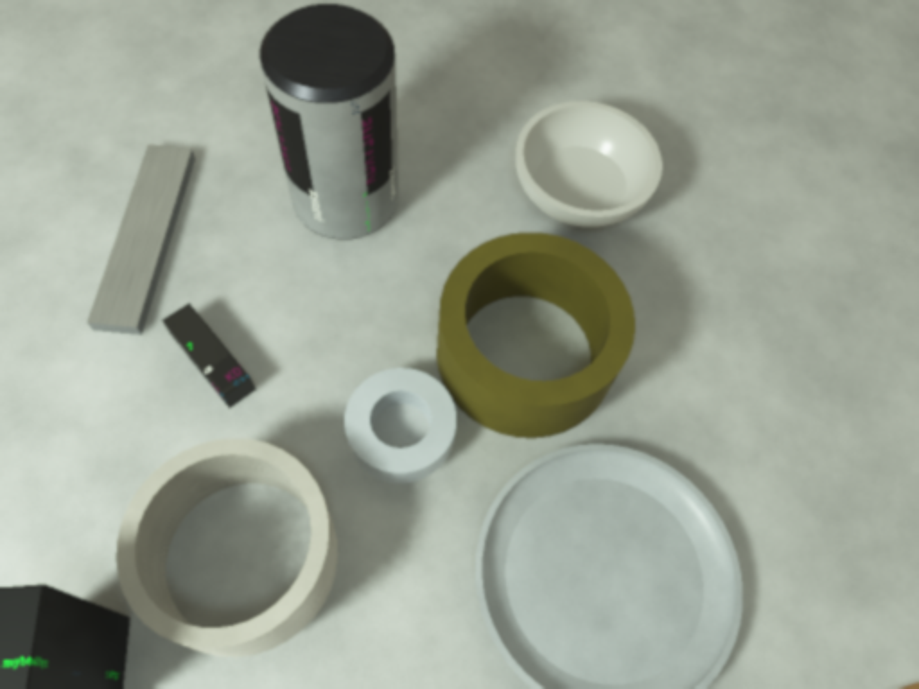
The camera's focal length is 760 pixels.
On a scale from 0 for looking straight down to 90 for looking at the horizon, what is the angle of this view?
27 deg
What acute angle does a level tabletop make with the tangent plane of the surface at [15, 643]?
0 deg
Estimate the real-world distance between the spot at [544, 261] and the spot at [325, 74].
14.9 cm
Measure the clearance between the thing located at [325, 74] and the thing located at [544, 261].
6.7 cm
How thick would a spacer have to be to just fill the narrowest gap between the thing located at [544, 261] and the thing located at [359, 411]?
0.5 cm
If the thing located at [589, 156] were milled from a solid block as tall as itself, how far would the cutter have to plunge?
2.4 cm
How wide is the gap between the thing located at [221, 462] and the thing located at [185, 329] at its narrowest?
3.5 cm
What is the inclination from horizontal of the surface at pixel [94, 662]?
90 deg
